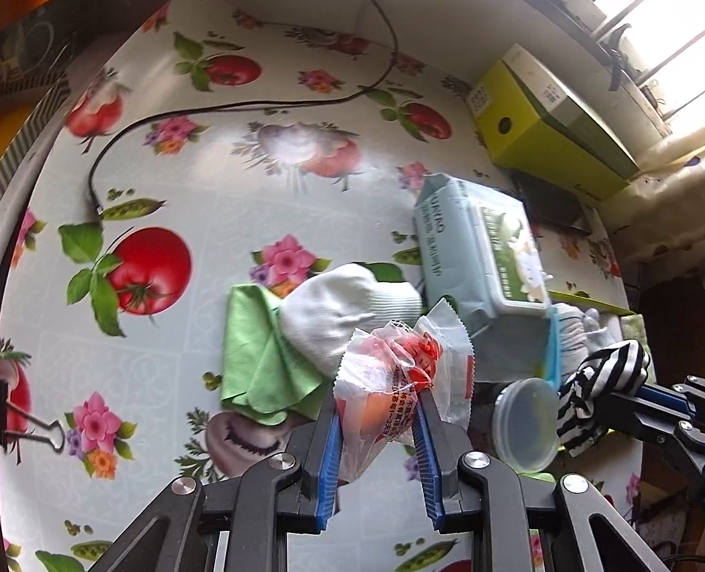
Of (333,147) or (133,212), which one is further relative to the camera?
(333,147)

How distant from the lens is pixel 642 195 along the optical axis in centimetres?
40.4

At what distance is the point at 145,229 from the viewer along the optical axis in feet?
0.69

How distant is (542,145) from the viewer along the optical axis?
0.35 meters

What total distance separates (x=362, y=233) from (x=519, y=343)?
157 millimetres

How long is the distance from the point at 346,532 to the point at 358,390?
15.7 cm

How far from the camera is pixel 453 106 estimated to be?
0.42 m

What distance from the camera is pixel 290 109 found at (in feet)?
0.99

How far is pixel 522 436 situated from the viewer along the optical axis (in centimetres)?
18.7

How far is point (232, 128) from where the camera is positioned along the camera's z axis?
0.27 metres

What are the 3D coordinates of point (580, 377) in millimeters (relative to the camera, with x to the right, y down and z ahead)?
(110, 42, 126)

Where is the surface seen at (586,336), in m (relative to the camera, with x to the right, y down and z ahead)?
(0.245, 0.049, 0.278)

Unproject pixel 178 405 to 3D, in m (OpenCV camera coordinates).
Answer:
(-0.113, 0.074, 0.180)

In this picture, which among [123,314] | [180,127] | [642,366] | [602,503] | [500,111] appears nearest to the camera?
[602,503]

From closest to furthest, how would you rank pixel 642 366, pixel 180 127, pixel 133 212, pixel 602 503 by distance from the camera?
pixel 602 503
pixel 642 366
pixel 133 212
pixel 180 127

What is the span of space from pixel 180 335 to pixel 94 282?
8.3 cm

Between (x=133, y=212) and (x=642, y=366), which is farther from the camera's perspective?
(x=133, y=212)

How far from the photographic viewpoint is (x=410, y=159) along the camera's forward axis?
0.33 meters

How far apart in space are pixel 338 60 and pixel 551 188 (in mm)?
355

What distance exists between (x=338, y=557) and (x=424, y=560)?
0.235ft

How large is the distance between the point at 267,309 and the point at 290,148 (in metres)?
0.16

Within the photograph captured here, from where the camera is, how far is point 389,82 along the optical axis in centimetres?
38.2

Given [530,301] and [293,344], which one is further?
[530,301]
